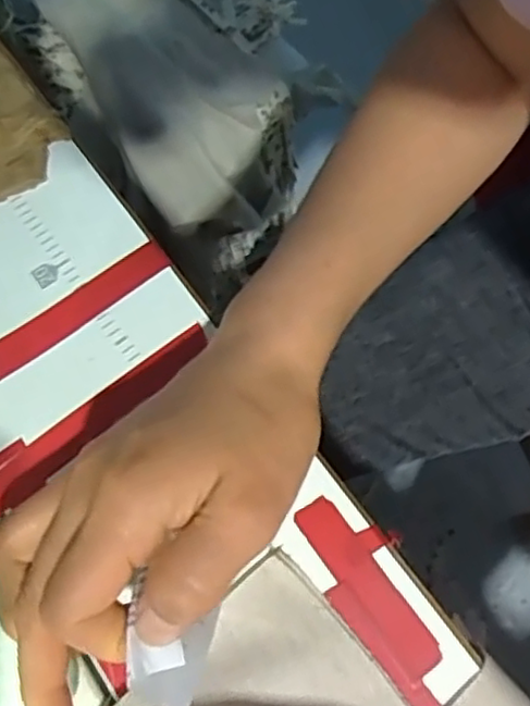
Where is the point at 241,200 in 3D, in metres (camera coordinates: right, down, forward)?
(-0.025, -0.158, 0.706)

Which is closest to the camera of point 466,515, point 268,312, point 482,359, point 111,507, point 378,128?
point 111,507

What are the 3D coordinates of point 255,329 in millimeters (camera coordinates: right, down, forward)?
(-4, -10, 272)

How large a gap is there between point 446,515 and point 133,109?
0.707 m

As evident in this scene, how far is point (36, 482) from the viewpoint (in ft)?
1.007

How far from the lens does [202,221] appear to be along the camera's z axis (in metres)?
0.715

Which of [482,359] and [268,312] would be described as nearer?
[268,312]

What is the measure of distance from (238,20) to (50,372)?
57.1 cm

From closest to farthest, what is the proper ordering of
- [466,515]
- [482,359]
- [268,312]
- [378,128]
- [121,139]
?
[268,312]
[378,128]
[482,359]
[121,139]
[466,515]

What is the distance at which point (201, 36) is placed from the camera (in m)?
0.727

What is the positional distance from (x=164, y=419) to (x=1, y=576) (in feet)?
0.278

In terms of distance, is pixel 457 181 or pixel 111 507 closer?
pixel 111 507

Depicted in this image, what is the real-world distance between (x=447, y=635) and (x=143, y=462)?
0.479ft

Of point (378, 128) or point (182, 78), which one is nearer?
point (378, 128)

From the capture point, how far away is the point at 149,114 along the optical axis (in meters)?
0.658

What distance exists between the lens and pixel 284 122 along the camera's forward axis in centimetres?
74.8

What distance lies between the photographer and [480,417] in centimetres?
51.6

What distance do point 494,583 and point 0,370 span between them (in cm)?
86.8

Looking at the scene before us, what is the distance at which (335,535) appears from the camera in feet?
0.986

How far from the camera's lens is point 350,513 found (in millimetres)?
303

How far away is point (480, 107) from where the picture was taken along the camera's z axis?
0.340 metres

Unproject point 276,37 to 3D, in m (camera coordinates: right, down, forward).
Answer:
(0.013, -0.341, 0.725)

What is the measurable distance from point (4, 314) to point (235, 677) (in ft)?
0.602
